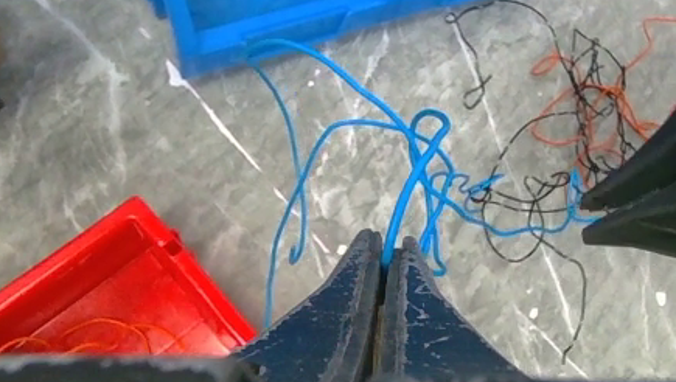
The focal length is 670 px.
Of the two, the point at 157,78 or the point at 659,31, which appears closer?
the point at 157,78

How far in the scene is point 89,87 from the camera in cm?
45.9

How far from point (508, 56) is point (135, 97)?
0.28m

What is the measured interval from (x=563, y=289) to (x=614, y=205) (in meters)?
0.14

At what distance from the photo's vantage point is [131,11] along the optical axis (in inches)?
18.85

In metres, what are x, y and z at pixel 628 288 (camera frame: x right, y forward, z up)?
(0.217, 0.481, -0.073)

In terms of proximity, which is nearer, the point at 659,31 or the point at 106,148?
the point at 106,148

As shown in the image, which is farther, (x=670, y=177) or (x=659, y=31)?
(x=659, y=31)

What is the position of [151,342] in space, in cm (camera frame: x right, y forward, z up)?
(-11.0, 41.9, -9.0)

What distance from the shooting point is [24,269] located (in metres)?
0.42

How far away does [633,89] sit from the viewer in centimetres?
53.1

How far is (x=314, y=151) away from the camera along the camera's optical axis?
1.549 ft

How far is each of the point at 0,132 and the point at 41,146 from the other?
25 millimetres

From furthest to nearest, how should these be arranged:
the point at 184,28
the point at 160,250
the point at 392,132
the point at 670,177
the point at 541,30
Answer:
the point at 541,30
the point at 392,132
the point at 184,28
the point at 160,250
the point at 670,177

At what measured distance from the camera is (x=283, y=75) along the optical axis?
484 millimetres

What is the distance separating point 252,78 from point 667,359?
0.36 meters

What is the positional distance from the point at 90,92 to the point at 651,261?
1.374 ft

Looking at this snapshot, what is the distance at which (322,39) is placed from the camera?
0.47 metres

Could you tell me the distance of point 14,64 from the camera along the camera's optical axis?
45.6cm

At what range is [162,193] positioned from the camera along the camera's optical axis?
1.470 feet

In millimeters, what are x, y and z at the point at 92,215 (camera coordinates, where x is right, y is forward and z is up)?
(-151, 438, -15)

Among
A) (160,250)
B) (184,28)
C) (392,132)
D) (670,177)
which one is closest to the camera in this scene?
(670,177)

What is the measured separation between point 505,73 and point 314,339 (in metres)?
0.46
